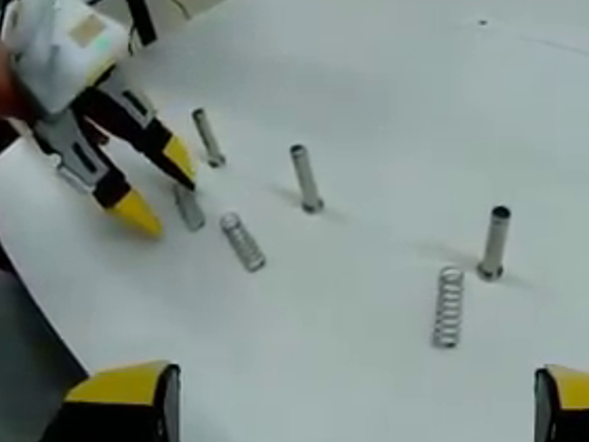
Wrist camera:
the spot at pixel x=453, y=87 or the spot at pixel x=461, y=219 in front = spot at pixel x=461, y=219
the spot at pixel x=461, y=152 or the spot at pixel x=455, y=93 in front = spot at pixel x=461, y=152
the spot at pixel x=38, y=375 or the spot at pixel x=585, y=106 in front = spot at pixel x=38, y=375
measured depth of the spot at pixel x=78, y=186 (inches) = 12.0
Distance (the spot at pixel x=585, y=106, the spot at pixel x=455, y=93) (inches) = 5.4
